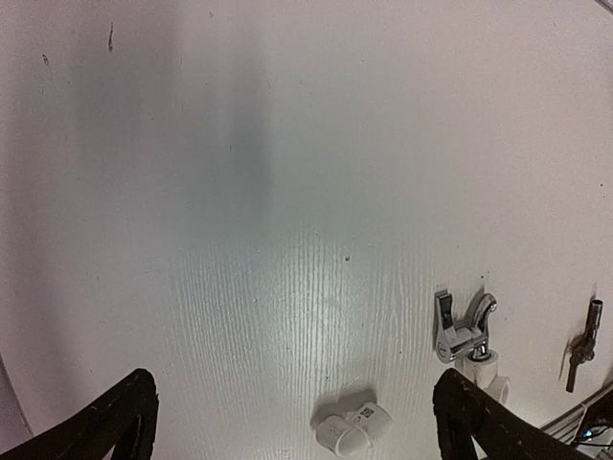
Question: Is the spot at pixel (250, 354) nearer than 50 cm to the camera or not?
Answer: yes

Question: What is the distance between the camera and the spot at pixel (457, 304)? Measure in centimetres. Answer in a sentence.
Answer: The camera's distance to the spot at pixel (457, 304) comes out to 28.5 cm.

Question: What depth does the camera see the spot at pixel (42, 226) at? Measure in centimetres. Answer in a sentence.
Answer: Measured from the camera, the spot at pixel (42, 226) is 21.3 cm away.

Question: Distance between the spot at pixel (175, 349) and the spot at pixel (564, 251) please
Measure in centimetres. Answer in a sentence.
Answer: As the crow flies, the spot at pixel (175, 349) to the spot at pixel (564, 251) is 44.1 cm.

